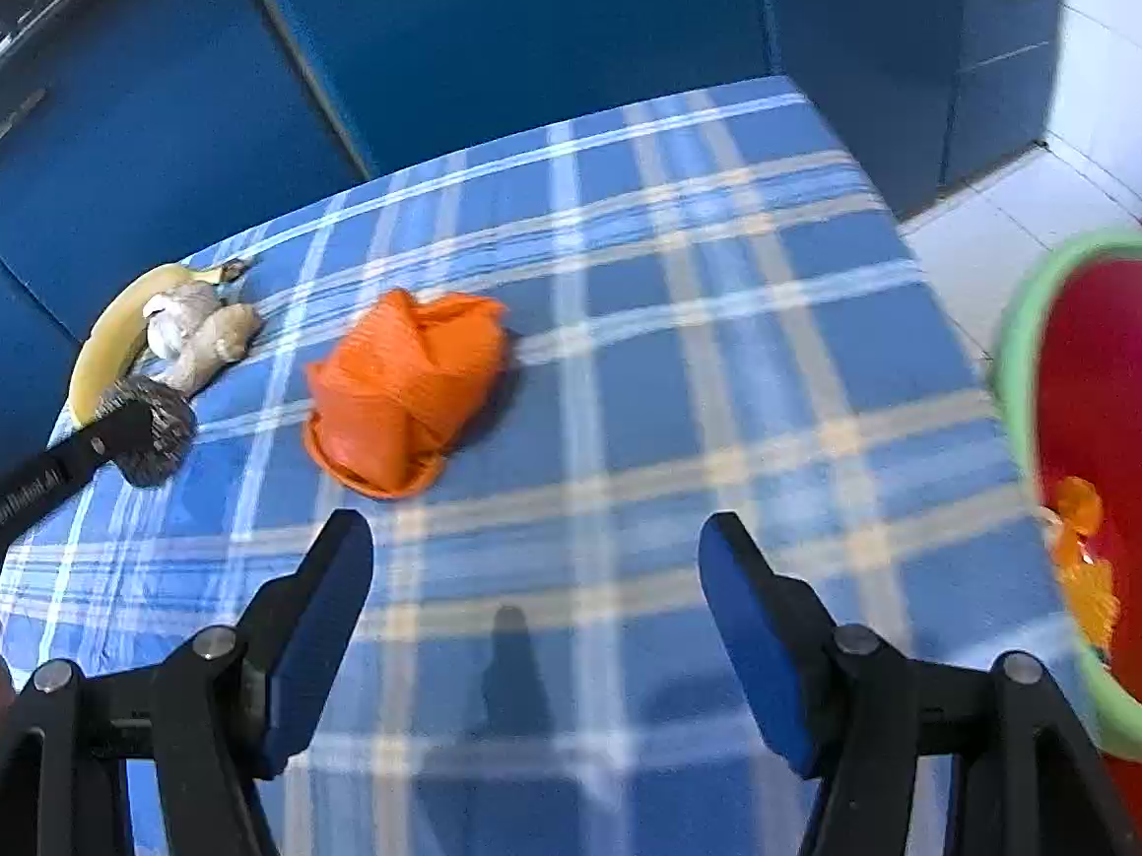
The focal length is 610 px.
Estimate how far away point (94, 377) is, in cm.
32.1
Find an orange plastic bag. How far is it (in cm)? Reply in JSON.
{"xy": [415, 367], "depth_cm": 20.0}
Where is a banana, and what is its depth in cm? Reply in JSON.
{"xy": [113, 346], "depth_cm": 33.9}
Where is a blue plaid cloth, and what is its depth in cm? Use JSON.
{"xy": [535, 781], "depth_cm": 14.5}
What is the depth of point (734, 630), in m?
0.094
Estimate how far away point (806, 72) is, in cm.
62.1
